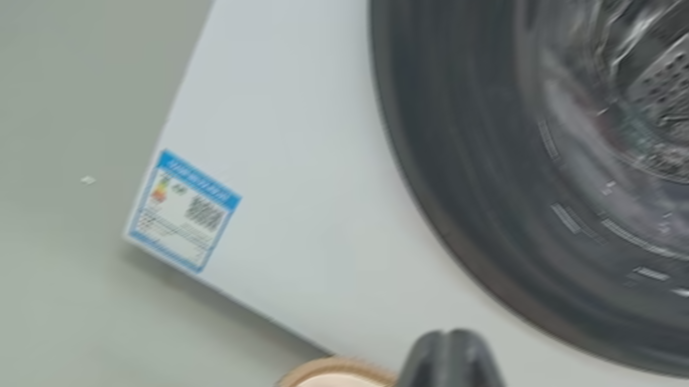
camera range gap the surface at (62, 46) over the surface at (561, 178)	38.3 cm.
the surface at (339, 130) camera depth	49.2 cm.
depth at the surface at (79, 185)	69.8 cm.
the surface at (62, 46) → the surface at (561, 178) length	63.0 cm.
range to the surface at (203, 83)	51.7 cm.
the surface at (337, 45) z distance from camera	45.9 cm.
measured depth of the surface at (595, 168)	45.1 cm.
